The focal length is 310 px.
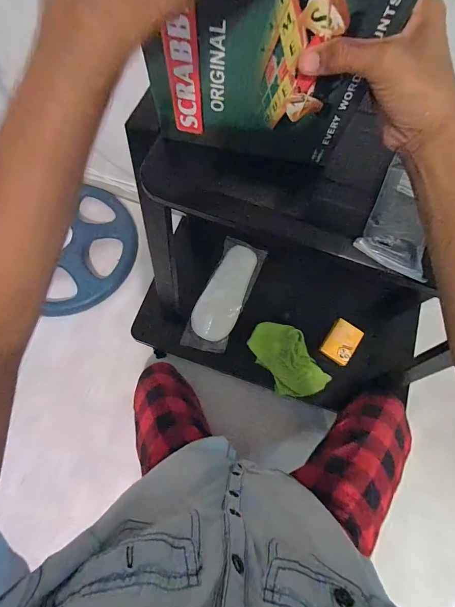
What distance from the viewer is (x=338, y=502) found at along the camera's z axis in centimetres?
50.0

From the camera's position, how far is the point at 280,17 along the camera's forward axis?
0.197 meters

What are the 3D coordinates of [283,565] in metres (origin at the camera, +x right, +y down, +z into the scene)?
(0.041, 0.194, 0.234)

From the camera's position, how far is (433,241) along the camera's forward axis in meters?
0.233

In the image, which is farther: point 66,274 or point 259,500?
point 66,274

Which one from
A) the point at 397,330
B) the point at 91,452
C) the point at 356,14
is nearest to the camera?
the point at 356,14

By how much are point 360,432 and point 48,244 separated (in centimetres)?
60.2

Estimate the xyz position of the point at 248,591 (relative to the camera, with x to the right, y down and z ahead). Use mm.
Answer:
(15, 208, 228)

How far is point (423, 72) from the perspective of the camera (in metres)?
0.194

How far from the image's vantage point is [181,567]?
0.218 m

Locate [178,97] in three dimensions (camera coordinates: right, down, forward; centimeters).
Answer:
(-4.5, -18.6, 27.2)

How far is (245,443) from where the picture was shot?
69.2 cm

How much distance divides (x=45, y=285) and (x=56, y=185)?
7.2 cm

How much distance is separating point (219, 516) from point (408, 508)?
601 millimetres

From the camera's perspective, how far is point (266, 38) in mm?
210

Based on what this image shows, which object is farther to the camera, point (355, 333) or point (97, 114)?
point (355, 333)

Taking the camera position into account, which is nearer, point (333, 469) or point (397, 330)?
point (333, 469)

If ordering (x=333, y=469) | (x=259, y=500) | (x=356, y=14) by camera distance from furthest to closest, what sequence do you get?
1. (x=333, y=469)
2. (x=259, y=500)
3. (x=356, y=14)

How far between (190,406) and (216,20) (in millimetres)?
596

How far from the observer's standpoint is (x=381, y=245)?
0.288 metres

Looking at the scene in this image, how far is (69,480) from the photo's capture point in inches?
29.28

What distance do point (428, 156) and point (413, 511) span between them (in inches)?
29.46

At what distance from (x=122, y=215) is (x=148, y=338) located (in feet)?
1.233
